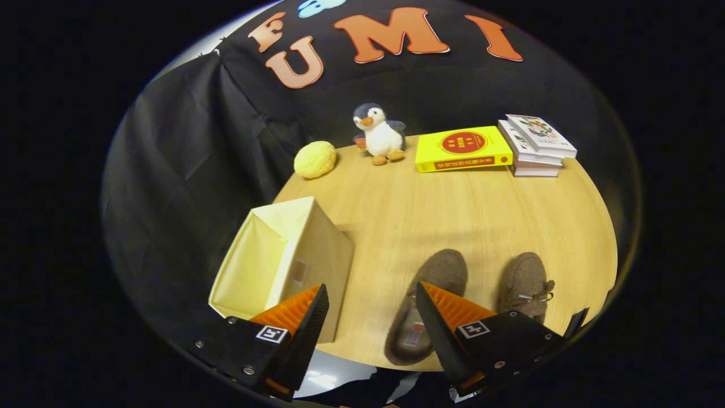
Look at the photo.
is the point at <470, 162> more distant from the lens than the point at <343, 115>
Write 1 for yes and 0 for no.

0

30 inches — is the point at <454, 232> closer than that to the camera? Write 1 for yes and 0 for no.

1

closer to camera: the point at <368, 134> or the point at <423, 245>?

the point at <423, 245>

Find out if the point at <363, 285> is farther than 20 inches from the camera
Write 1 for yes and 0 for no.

0

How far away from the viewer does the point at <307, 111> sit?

approximately 31.3 inches

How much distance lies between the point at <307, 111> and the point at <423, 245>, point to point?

approximately 35.7 inches

